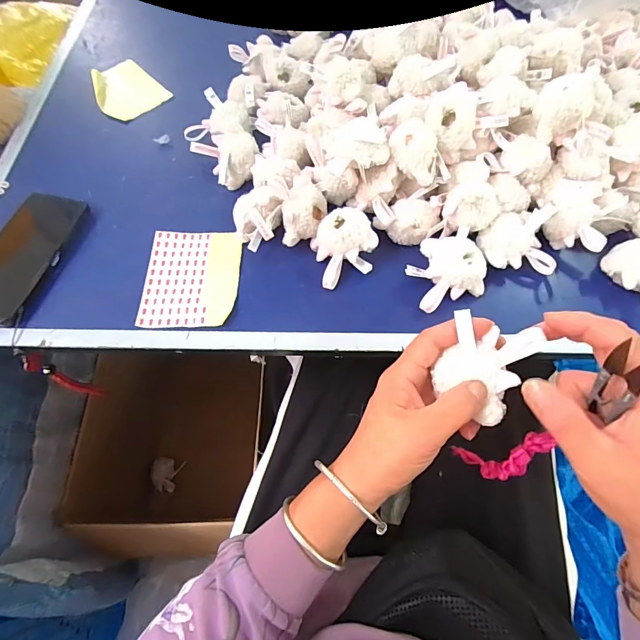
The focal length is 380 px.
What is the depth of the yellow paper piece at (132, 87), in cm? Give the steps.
Edges: (101, 111), (171, 92)
Physical span ≈ 10.6 cm
Span in the image = √((171 − 101)² + (111 − 92)²) = 73 px
Depth = focal length × physical span / span in the image = 380 × 10.6 / 73 = 55.2 cm
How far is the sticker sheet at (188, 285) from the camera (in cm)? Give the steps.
Edges: (144, 279), (239, 279)
Physical span ≈ 10.3 cm
Span in the image = 239 − 144 = 95 px
Depth = focal length × physical span / span in the image = 380 × 10.3 / 95 = 41.2 cm
